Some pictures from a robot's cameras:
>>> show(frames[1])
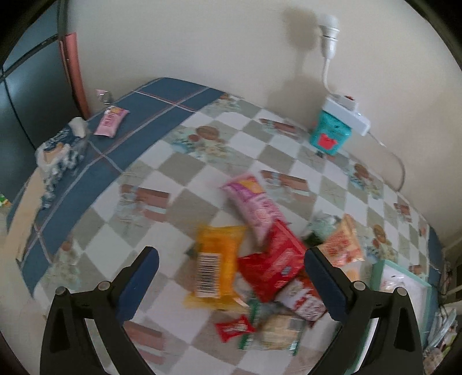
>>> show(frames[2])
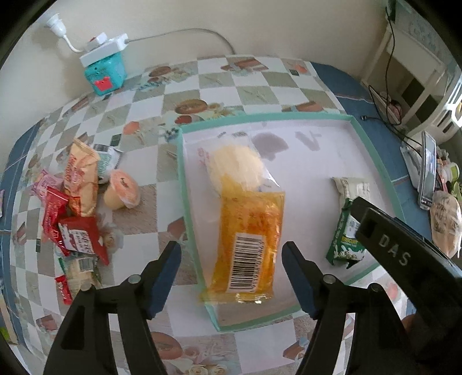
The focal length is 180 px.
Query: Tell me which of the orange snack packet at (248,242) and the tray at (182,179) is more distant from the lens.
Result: tray
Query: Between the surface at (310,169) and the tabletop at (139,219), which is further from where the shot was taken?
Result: surface at (310,169)
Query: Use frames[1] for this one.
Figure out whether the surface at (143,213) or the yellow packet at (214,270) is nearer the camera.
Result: yellow packet at (214,270)
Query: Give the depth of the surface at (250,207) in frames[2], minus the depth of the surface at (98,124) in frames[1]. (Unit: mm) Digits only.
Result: -198
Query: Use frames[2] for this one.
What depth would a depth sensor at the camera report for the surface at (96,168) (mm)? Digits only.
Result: 158
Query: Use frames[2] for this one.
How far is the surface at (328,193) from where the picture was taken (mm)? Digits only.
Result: 208
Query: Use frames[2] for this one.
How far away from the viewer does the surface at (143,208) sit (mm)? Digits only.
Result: 195
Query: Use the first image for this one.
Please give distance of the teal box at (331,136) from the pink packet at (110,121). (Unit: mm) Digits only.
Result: 489
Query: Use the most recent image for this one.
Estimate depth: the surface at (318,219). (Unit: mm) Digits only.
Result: 195
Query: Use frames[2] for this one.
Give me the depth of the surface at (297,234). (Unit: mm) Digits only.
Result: 188
